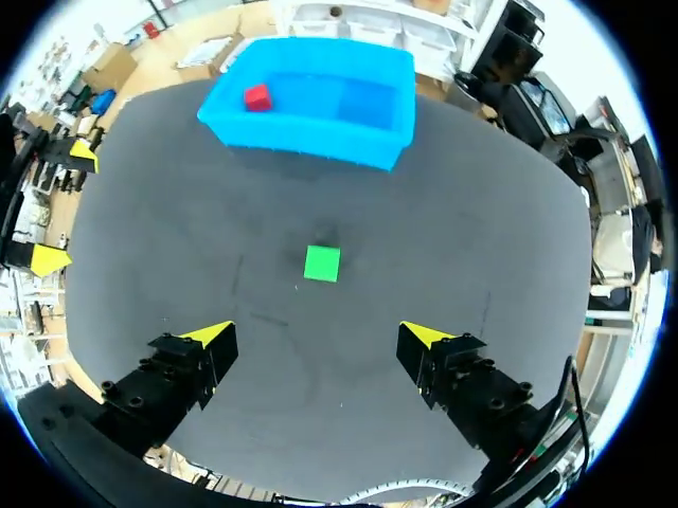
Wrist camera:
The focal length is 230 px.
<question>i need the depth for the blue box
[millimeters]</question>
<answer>232 millimetres</answer>
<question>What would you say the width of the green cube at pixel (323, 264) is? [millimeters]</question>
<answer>29 millimetres</answer>
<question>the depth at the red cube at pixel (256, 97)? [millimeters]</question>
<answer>227 millimetres</answer>
